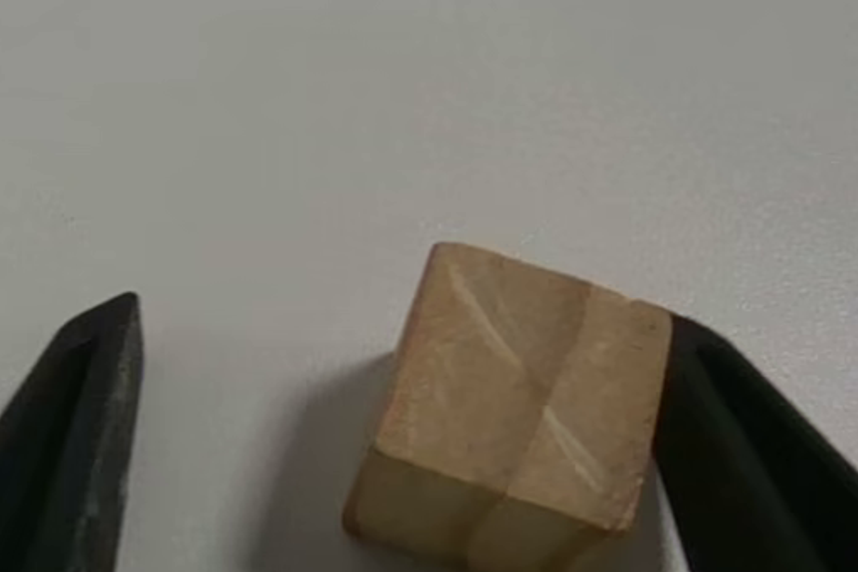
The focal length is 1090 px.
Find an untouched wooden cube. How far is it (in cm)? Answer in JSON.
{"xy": [503, 471], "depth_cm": 10.1}
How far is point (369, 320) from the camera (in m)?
0.138
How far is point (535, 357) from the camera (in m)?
0.105
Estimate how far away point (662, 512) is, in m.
0.129
